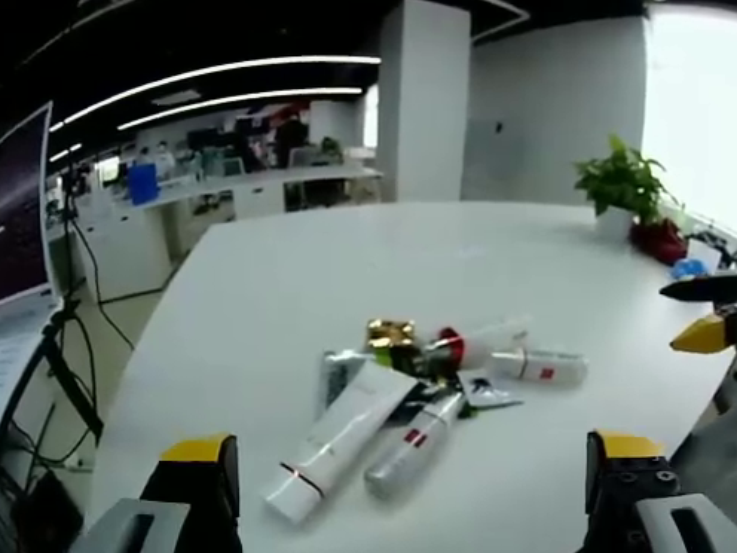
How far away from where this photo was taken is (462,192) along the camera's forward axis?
3702 mm

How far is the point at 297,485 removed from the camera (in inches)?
7.43

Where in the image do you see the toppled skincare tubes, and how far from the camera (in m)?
(415, 445), 0.219 m

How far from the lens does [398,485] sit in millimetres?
197

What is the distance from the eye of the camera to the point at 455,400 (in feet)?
0.877

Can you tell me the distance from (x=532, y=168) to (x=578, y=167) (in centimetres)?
201.7

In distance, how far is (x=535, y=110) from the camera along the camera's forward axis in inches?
95.32

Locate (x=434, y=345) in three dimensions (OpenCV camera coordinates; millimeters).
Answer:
(73, 76, 337)

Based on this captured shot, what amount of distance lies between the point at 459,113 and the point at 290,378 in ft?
9.826

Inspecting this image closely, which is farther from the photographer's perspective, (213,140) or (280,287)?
(213,140)

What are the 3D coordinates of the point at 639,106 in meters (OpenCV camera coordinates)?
(1.965, -1.377, 1.440)

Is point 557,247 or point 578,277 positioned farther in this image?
point 557,247

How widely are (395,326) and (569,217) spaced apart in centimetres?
116.6

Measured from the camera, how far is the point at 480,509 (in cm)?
18.3

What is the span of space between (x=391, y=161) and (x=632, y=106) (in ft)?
7.217

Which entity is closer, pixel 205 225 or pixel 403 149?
pixel 403 149

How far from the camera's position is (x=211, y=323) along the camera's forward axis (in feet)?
1.465

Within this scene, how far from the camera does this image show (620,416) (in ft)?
0.779
